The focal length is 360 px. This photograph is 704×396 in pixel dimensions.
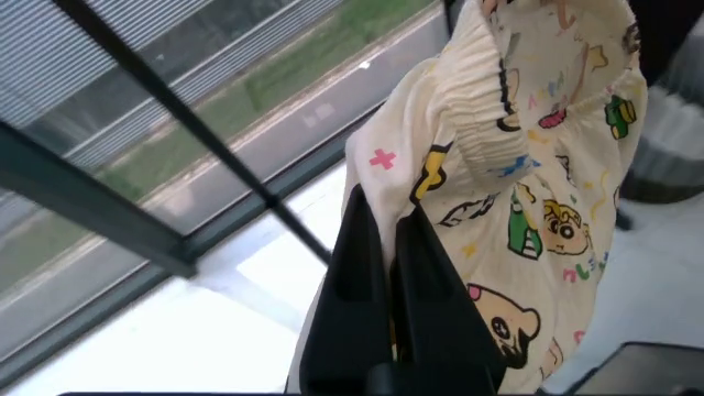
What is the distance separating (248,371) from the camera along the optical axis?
1348mm

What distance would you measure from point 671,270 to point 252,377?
1422mm

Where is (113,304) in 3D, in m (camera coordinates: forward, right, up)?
(1.698, -1.115, -0.502)

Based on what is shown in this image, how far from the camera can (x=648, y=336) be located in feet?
3.288

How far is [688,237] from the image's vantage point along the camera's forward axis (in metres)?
1.094

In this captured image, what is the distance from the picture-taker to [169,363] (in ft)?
4.885

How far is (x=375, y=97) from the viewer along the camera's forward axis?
69.90 inches

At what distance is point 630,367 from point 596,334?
17.56 inches

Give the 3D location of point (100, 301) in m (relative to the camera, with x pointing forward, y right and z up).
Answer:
(1.694, -1.175, -0.490)

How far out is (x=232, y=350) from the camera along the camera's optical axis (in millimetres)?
1420

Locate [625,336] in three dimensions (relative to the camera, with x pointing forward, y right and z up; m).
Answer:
(1.021, 0.794, -0.394)

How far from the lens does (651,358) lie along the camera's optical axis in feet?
2.192

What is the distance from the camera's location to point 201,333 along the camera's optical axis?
1.516 metres

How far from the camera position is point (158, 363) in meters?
1.508
